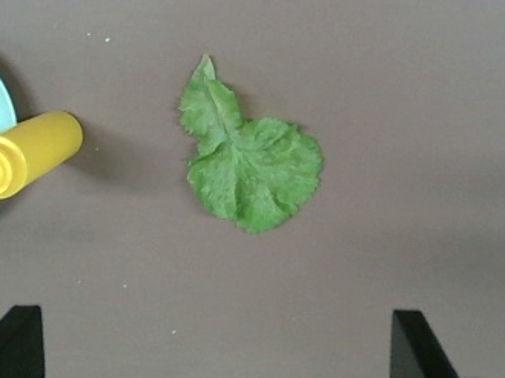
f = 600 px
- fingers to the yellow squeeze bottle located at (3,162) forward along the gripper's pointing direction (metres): 0.256
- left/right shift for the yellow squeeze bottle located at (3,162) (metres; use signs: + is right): -0.168
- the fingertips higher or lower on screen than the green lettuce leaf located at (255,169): lower
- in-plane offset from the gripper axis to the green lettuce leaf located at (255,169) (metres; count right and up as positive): (+0.009, -0.044)
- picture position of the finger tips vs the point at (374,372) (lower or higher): higher
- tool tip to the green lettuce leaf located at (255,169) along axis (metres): 0.389
